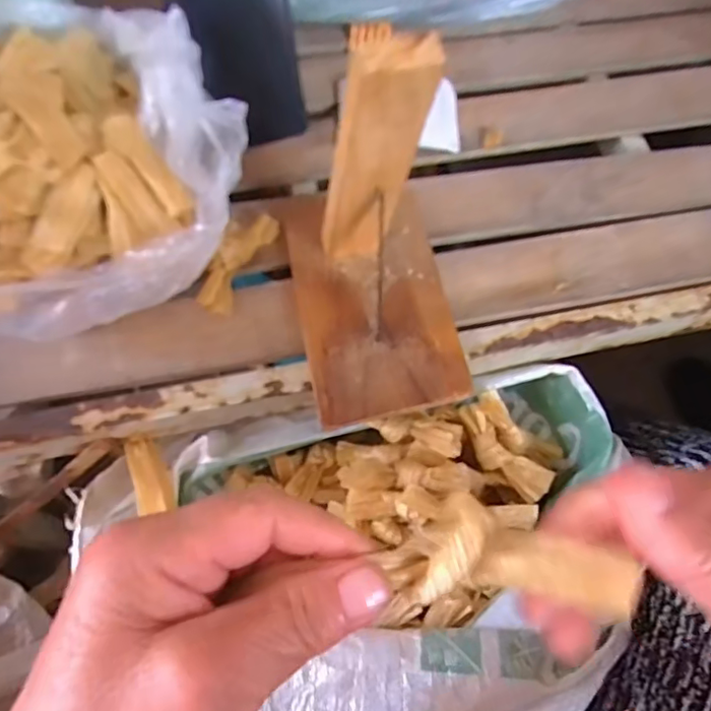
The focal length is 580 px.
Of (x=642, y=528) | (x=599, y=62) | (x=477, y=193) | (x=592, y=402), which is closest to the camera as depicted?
(x=642, y=528)

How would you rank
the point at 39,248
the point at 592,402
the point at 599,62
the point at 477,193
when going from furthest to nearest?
the point at 599,62, the point at 477,193, the point at 592,402, the point at 39,248

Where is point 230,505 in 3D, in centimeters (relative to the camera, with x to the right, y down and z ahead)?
(-3.6, 4.3, 16.8)

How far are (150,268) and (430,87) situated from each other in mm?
189

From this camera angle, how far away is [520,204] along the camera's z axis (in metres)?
0.46

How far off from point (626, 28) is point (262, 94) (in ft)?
1.24

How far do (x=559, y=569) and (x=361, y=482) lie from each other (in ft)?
0.70

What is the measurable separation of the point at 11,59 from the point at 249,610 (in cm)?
40.8

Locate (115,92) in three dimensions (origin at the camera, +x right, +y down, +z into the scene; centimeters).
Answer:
(-17.6, -19.2, 42.6)

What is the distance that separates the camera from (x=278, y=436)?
1.295ft

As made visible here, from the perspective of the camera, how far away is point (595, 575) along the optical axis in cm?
17.4

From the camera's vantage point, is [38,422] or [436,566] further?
[38,422]

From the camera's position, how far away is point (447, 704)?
28.7 centimetres

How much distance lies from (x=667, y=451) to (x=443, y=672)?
0.786 ft

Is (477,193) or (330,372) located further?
(477,193)

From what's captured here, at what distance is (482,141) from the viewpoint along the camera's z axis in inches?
18.90

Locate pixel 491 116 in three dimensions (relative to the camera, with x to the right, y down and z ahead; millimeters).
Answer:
(117, -206, 501)

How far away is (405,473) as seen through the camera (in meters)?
0.39

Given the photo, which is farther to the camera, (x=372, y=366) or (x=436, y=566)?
(x=372, y=366)

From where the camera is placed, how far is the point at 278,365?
387 millimetres

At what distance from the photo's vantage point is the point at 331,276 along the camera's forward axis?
1.334 feet

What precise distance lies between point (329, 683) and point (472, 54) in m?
0.52

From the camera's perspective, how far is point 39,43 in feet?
1.34
